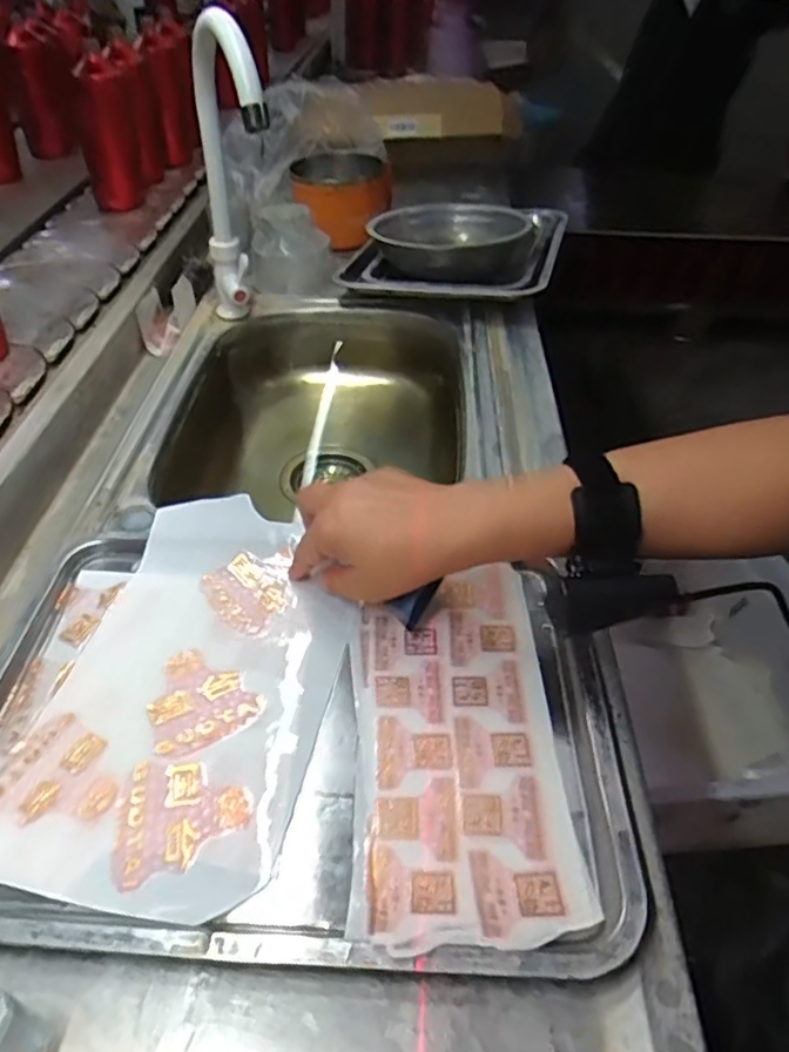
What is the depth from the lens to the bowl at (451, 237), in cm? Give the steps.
Edges: (368, 235), (535, 235)
True size across the line of sight ≈ 21.8 cm
Apparent size = 535 − 368 = 167 px
Focal length ≈ 690 px
Distance from the camera = focal length × true size / apparent size = 690 × 21.8 / 167 = 90.1 cm
